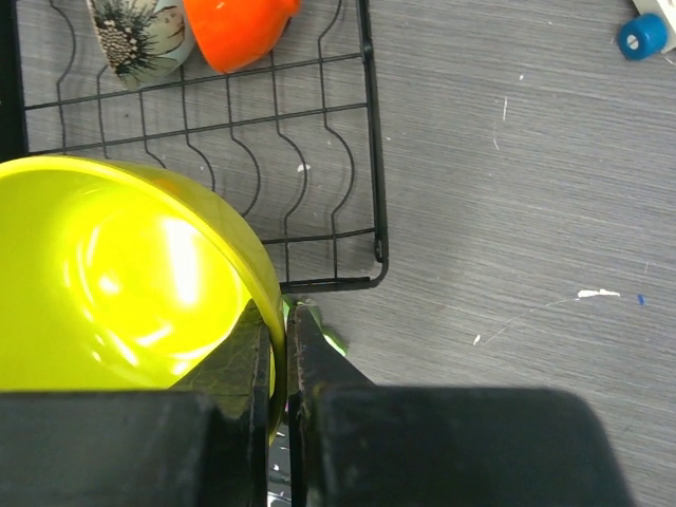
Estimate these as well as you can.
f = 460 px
Q: How far from the camera would you say the lime green bowl located at (91, 285) is, in mm?
A: About 161 millimetres.
Q: How far from the camera would you say the spot at pixel (356, 218) is, in mm?
A: About 354 millimetres.
Q: How far from the camera would you say the spot at pixel (183, 92) is, in mm?
A: About 351 millimetres.
Q: How far from the camera would you say the spot at pixel (268, 141) is, in mm?
A: About 356 millimetres.
